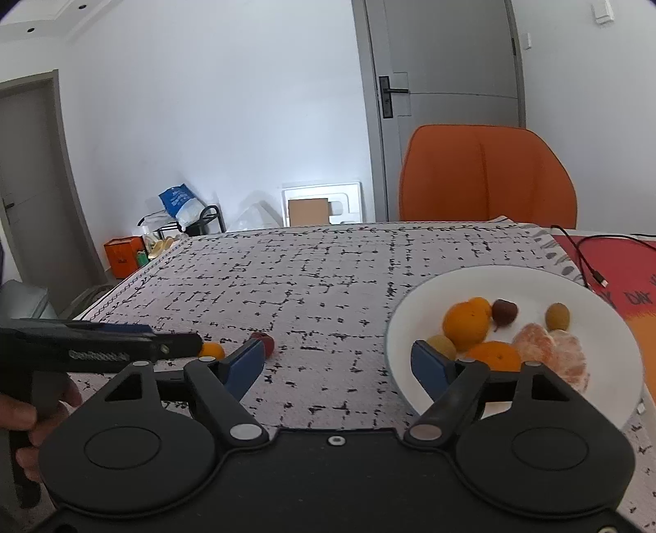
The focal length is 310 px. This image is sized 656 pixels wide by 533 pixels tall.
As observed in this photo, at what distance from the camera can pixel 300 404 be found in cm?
21.0

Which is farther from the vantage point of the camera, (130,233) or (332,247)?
(130,233)

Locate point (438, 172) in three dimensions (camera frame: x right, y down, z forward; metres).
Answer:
(0.235, -0.228, 0.664)

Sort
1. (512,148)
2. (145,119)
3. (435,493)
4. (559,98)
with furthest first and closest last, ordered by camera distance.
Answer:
(145,119) → (559,98) → (512,148) → (435,493)

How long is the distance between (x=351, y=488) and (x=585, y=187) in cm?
132.2

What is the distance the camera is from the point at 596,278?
28.6cm

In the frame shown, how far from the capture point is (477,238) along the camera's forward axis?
416 mm

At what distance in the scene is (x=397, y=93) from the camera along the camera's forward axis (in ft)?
4.627

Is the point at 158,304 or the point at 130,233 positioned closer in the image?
the point at 158,304

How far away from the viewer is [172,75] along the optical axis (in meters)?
1.519

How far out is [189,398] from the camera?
0.258ft

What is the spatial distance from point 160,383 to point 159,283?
1.347 ft

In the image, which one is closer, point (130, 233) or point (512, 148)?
point (512, 148)

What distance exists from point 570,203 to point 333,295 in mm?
668

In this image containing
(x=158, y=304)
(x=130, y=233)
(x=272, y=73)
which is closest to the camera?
(x=158, y=304)

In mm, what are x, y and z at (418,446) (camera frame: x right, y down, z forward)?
(16, 35, 52)

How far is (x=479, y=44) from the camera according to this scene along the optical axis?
1.172 meters

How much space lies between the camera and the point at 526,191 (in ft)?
2.157

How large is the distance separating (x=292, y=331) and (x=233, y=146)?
5.803 feet

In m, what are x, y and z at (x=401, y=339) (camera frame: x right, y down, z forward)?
(0.046, 0.050, 0.214)

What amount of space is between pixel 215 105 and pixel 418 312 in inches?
75.48

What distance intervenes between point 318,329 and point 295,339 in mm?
24

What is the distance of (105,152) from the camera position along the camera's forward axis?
1.852 m
